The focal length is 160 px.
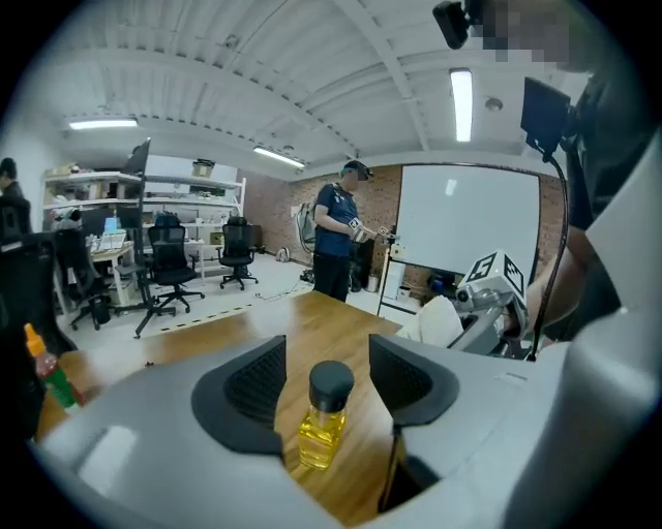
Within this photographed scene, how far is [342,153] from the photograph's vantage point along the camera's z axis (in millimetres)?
3309

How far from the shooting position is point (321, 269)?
1.121 m

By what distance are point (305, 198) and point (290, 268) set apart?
202.5 cm

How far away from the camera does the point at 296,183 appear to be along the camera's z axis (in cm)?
444.3

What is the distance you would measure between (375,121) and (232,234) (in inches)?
121.70

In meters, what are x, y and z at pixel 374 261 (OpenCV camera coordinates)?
(0.906, 0.012, 3.119)

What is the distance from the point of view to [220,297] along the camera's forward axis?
1.908 m

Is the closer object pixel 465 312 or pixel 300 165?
pixel 465 312

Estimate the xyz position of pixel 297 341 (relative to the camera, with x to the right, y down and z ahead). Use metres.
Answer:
(-0.092, 0.223, 0.400)

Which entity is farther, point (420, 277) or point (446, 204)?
point (420, 277)

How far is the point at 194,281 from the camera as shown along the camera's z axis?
219.1 centimetres

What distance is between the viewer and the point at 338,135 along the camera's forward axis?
2.568 meters

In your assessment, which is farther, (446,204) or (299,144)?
(299,144)

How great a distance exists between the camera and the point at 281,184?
4.813 m

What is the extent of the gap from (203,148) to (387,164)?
12.804ft

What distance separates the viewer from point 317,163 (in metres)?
3.934

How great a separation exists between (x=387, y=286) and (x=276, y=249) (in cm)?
382.0

